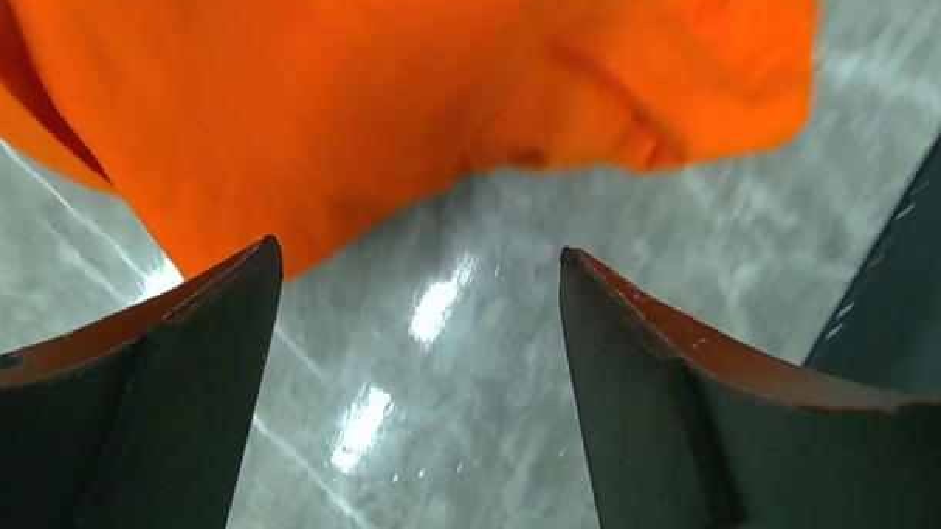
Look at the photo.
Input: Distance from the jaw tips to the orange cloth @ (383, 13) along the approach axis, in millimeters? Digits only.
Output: 93
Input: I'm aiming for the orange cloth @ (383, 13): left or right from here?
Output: left
